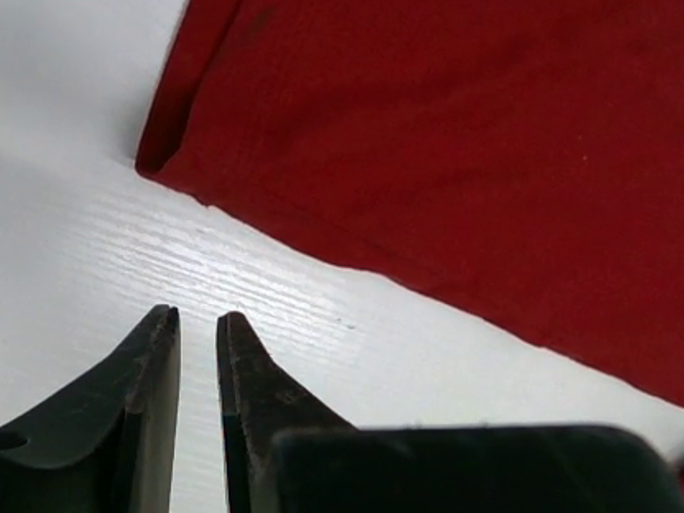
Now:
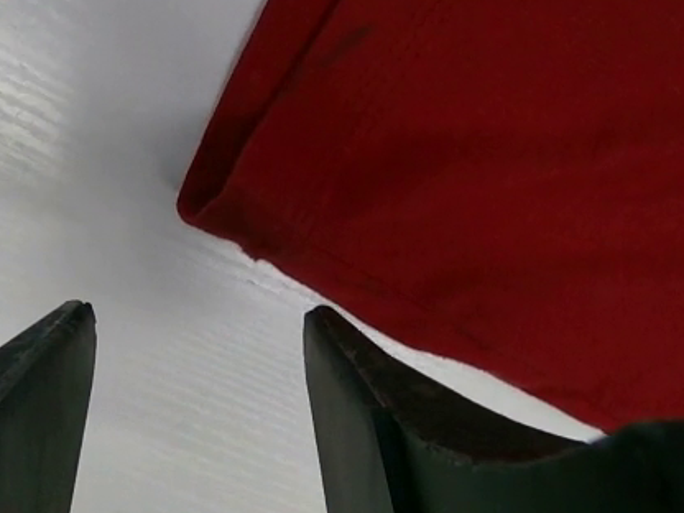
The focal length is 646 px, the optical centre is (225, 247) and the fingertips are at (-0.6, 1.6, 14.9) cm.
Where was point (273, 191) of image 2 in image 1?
[218, 145]
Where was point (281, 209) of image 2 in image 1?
[226, 159]
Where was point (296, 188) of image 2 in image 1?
[235, 140]
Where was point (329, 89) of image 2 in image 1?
[248, 61]
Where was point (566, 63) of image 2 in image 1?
[417, 25]
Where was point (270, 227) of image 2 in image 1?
[219, 172]
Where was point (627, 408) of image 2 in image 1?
[497, 294]
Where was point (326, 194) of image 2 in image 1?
[258, 143]
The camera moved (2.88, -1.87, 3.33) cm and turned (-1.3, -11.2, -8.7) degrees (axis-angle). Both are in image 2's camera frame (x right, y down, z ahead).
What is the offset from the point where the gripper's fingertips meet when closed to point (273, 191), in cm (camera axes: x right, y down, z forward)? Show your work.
Same point in image 1: (218, 145)
Lens distortion: small
With the camera's turn undone = (218, 145) rotated by (1.3, 11.2, 8.7) degrees = (363, 138)
Shift in x = 363 - 273 = 90 px
Pixels from centre = 363 - 225 = 138 px
Depth = (focal length * move right - pixels from centre * move ahead) / shift = (646 * 2.88 - 138 * 3.33) / 90 = (1860.48 - 459.54) / 90 = 1400.94 / 90 = 15.6 cm
Right of the camera = (x - centre x) * depth / focal length = (273 - 225) * 15.6 / 646 = 1.2 cm
Down from the camera = (y - centre y) * depth / focal length = (191 - 247) * 15.6 / 646 = -1.4 cm
Offset = (right, down, depth) - fingertips = (1.2, -1.4, 15.6) - (-0.6, 1.6, 14.9) = (1.8, -3.0, 0.7) cm
Would closing now pinch that exact spot? no
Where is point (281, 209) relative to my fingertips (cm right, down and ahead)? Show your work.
Same point in image 1: (226, 159)
Lens distortion: small
With the camera's turn undone = (226, 159) rotated by (1.3, 11.2, 8.7) degrees = (369, 153)
Shift in x = 369 - 281 = 88 px
Pixels from centre = 369 - 225 = 144 px
Depth = (focal length * move right - pixels from centre * move ahead) / shift = (646 * 2.88 - 144 * 3.33) / 88 = (1860.48 - 479.52) / 88 = 1380.96 / 88 = 15.7 cm
Right of the camera = (x - centre x) * depth / focal length = (281 - 225) * 15.7 / 646 = 1.4 cm
Down from the camera = (y - centre y) * depth / focal length = (209 - 247) * 15.7 / 646 = -0.9 cm
Offset = (right, down, depth) - fingertips = (1.4, -0.9, 15.7) - (-0.6, 1.6, 14.9) = (2.0, -2.5, 0.8) cm
Would closing now pinch that exact spot? no
